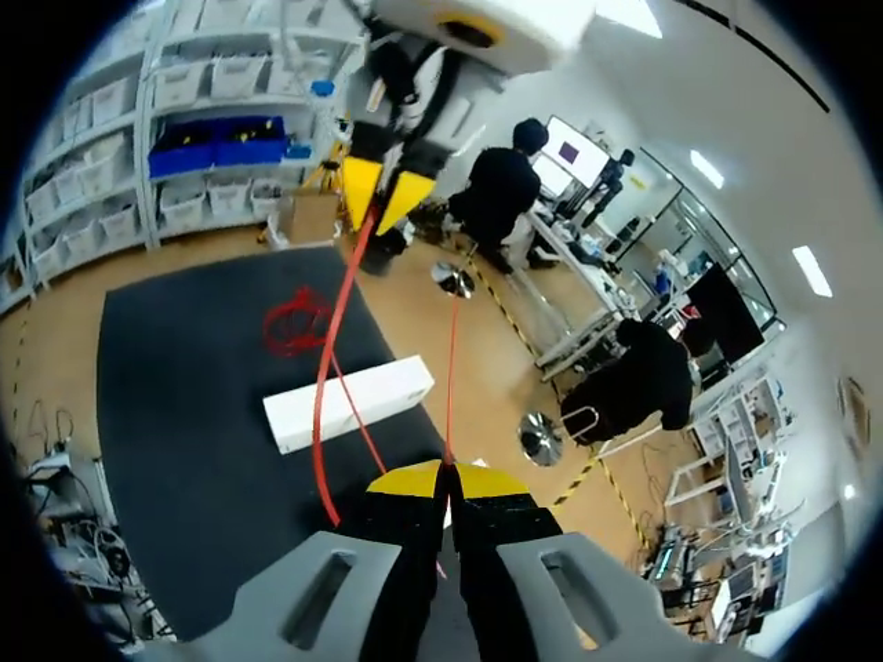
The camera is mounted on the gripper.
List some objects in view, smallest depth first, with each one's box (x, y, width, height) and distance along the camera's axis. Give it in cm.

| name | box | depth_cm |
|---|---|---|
| white rectangular box | [264, 356, 171, 98] | 44.0 |
| blue storage bin | [215, 116, 71, 50] | 98.9 |
| white storage bin | [208, 178, 42, 39] | 124.5 |
| white storage bin | [250, 179, 31, 40] | 148.8 |
| computer monitor | [542, 116, 68, 72] | 179.0 |
| computer monitor | [533, 154, 40, 43] | 203.4 |

